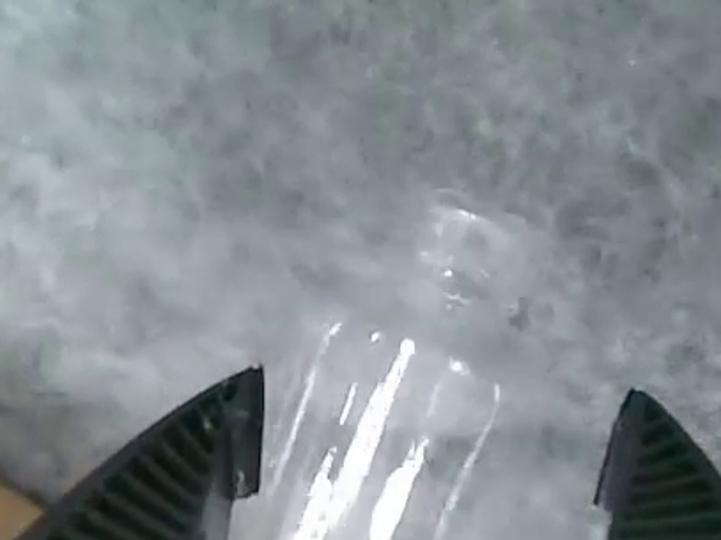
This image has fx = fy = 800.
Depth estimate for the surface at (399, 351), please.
0.150 m.
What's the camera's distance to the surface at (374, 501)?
0.160 m.
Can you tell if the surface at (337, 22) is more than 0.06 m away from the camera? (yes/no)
Yes.
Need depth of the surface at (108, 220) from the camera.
0.152 m.
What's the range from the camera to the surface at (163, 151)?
0.146 m.
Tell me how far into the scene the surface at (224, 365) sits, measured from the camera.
0.157 m.
